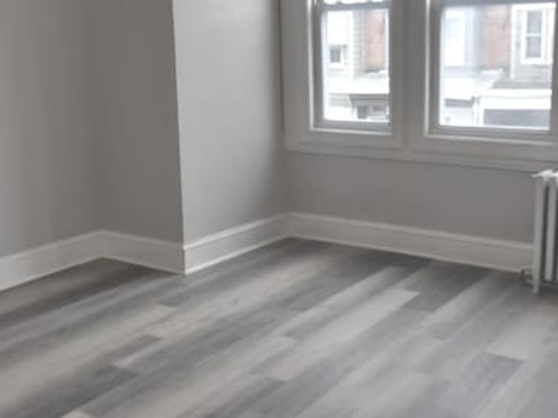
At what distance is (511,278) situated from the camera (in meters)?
4.15

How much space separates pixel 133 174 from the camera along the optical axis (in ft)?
14.9

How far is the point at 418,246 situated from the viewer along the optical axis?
4.63 meters

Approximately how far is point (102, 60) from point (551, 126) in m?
2.56

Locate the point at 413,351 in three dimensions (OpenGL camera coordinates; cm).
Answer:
(57, -61, -324)

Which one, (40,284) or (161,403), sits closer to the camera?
(161,403)

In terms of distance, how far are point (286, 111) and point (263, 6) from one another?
686mm

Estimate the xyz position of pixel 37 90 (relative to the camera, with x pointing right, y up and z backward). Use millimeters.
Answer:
(-1318, 649, -4280)

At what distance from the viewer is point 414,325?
3.53m

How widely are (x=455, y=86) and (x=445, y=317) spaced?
146cm

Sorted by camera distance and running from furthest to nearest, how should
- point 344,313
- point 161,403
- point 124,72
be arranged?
point 124,72 > point 344,313 > point 161,403

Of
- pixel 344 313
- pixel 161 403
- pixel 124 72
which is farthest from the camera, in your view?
pixel 124 72

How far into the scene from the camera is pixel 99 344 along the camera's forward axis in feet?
11.2

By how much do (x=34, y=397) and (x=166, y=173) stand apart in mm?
1736

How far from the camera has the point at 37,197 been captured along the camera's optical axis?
4.37 metres

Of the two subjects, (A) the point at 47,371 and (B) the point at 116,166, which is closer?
(A) the point at 47,371

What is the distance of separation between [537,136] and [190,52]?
1961 millimetres

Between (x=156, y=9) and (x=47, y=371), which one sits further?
(x=156, y=9)

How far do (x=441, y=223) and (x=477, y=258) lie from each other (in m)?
0.30

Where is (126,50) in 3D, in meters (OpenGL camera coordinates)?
(-0.86, 0.89, -4.37)

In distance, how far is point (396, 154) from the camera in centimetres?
462

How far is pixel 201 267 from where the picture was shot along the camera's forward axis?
451 cm

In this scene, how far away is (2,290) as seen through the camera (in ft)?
13.7
